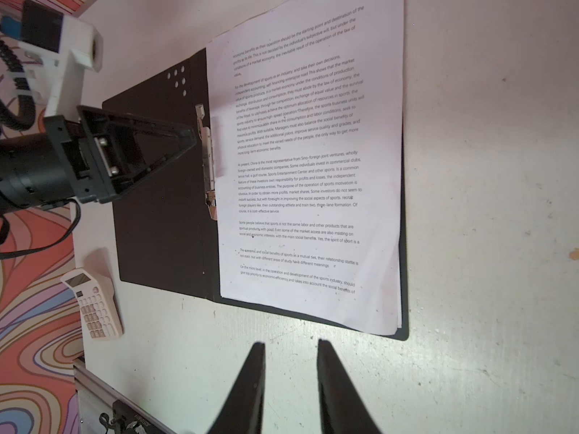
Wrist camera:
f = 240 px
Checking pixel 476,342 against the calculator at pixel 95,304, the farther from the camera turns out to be the calculator at pixel 95,304.
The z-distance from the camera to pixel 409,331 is 0.215m.
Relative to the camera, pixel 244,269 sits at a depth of 0.303m.
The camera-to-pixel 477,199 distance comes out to 0.184m.
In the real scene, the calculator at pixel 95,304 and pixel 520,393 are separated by 0.620m, point to point.
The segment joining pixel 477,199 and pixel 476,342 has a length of 0.105m.
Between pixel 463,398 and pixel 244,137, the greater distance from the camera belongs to pixel 244,137.
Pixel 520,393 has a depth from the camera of 0.180m.
